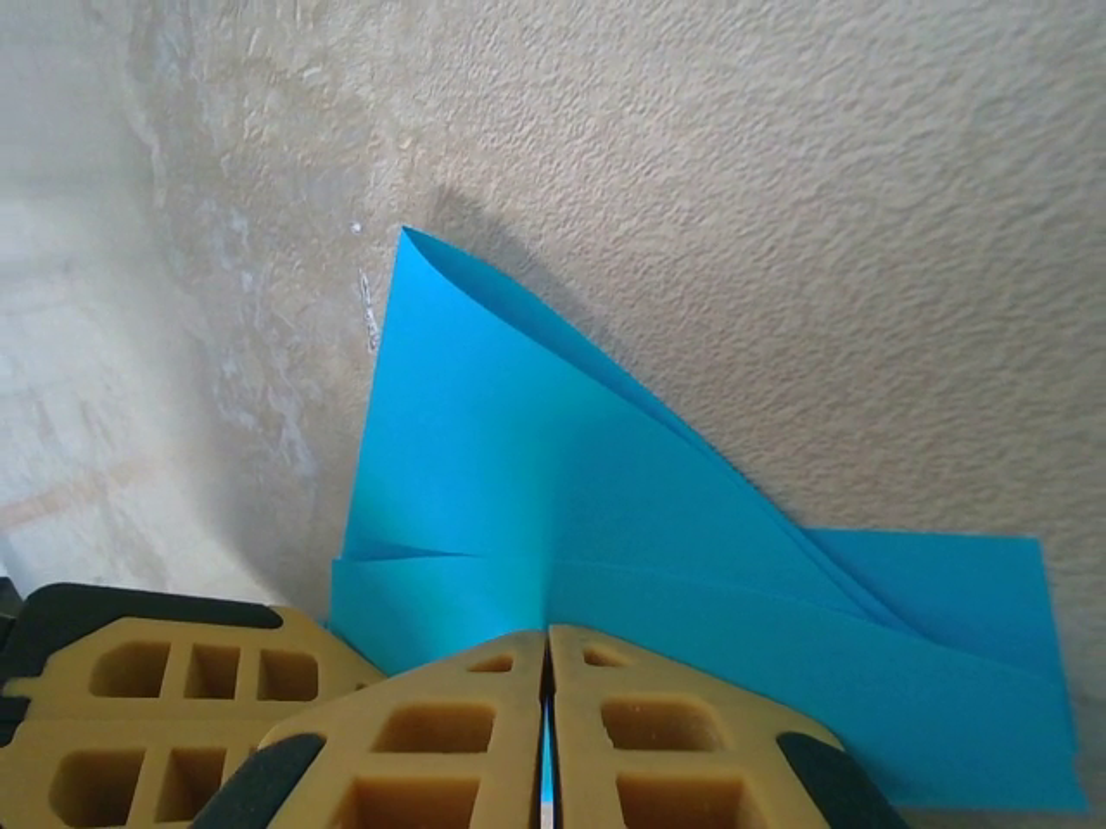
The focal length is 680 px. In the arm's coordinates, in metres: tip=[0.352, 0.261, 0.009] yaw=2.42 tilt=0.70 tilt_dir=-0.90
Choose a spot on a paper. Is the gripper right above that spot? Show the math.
Paper: at (519, 467)
Spot straight below the gripper: (556, 653)
Gap right in the picture ≈ -0.003 m
Gap up in the picture ≈ 0.029 m
Picture right, in the arm's axes = (cos(yaw), sin(yaw)) = (cos(2.42), sin(2.42)) = (-0.751, 0.661)
Picture up, in the arm's axes = (-sin(yaw), cos(yaw)) = (-0.661, -0.751)
Move = gap right × picture right + gap up × picture up = -0.003 × (-0.751, 0.661) + 0.029 × (-0.661, -0.751) = (-0.017, -0.024) m
Goal = tip + move = (0.352, 0.261) + (-0.017, -0.024) = (0.335, 0.237) m
Length of the move = √((-0.017)² + (-0.024)²) = 0.029 m
Lined up (within 0.02 m)? 0.029 ≥ 0.02, so no
